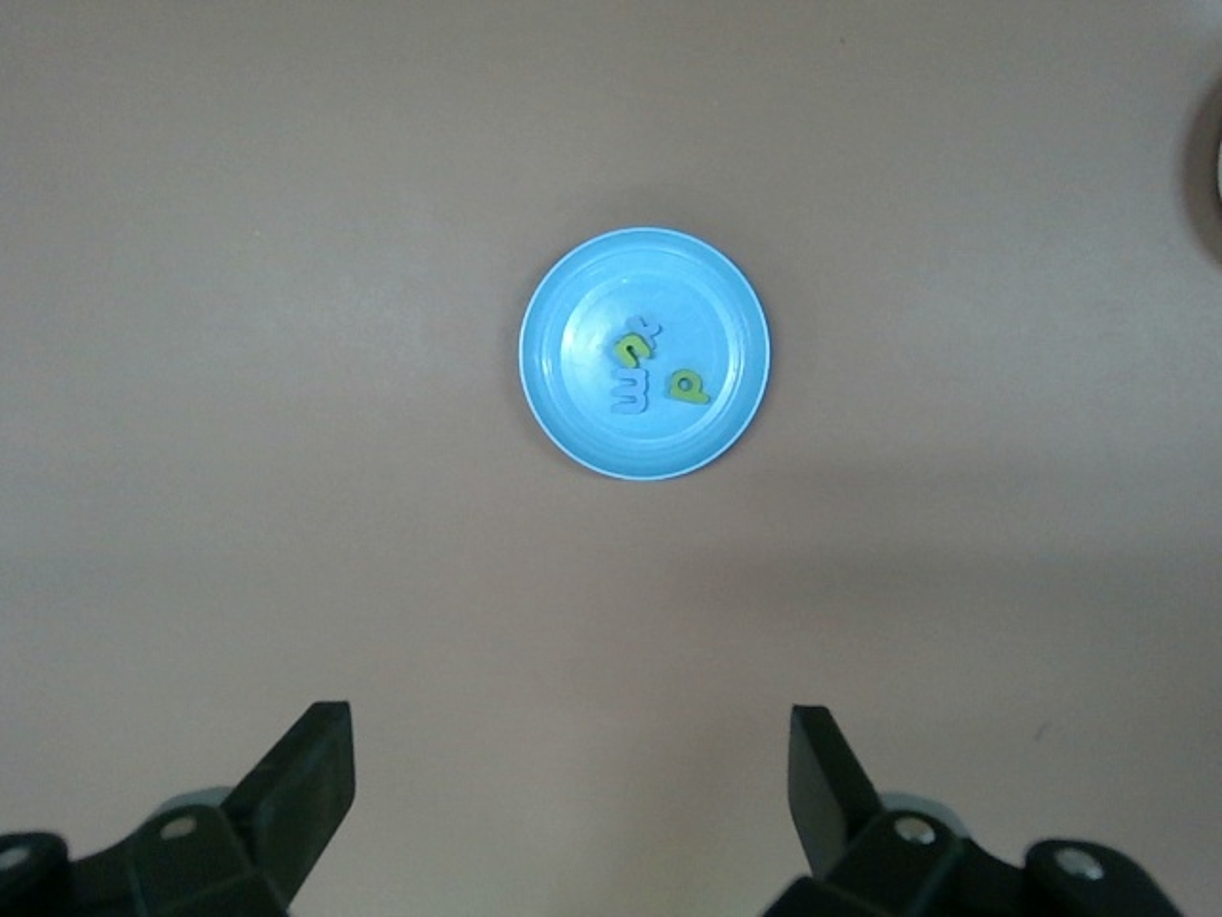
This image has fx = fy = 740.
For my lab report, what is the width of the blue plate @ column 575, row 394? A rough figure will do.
20cm.

